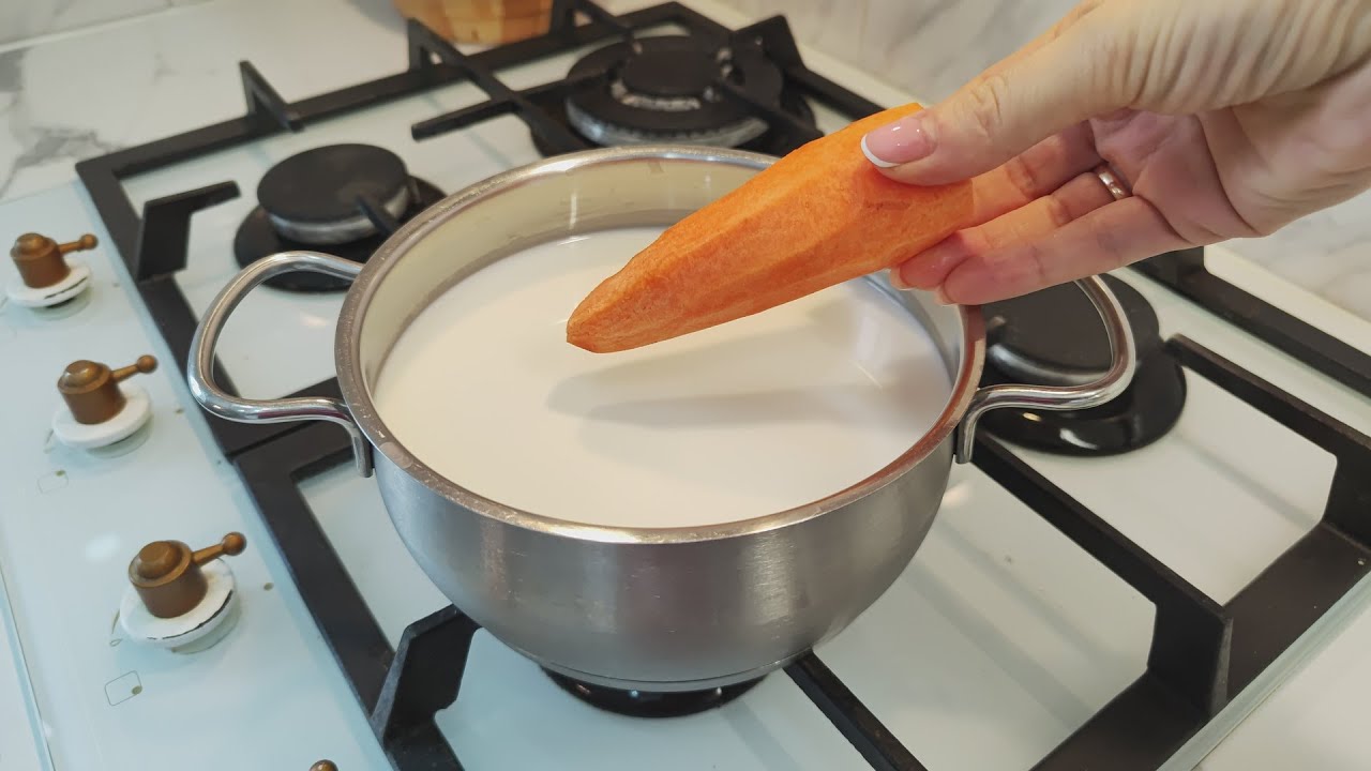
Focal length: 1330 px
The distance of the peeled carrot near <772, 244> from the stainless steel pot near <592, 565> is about thirteen centimetres.
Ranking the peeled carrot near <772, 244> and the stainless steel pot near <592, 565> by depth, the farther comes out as the peeled carrot.
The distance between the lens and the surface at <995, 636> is forty-seven centimetres.
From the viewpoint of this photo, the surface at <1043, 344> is fifty-three centimetres away.
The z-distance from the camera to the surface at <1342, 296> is sixty centimetres.
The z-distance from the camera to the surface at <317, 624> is forty-six centimetres.
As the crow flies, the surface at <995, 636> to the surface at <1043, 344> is thirteen centimetres.
